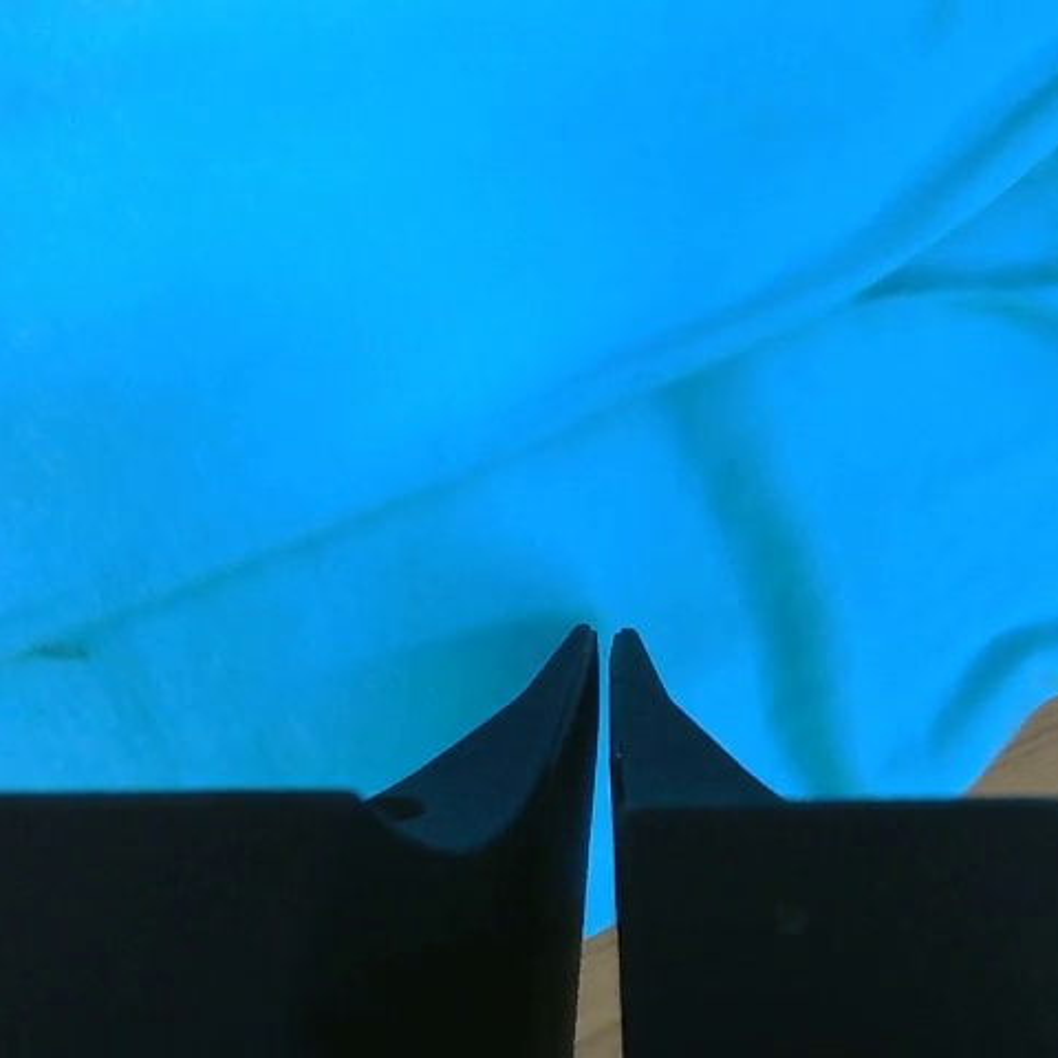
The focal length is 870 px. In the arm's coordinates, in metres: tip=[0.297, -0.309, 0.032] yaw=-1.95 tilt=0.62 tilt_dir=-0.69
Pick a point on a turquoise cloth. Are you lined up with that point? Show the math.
Turquoise cloth: pixel (869, 353)
Where the gripper would land, going straight down: (593, 629)
Error right in the picture ≈ 0.051 m
Error up in the picture ≈ 0.048 m
Picture right, in the arm's axes = (cos(yaw), sin(yaw)) = (cos(-1.95), sin(-1.95)) = (-0.370, -0.929)
Picture up, in the arm's axes = (-sin(yaw), cos(yaw)) = (0.929, -0.370)
Move = error right · picture right + error up · picture up = 0.051 · (-0.370, -0.929) + 0.048 · (0.929, -0.370) = (0.026, -0.065) m
New position = tip + move = (0.297, -0.309) + (0.026, -0.065) = (0.323, -0.374) m
Distance to move = √(0.026² + (-0.065)²) = 0.070 m
Lined up (within 0.02 m)? 0.070 ≥ 0.02, so no
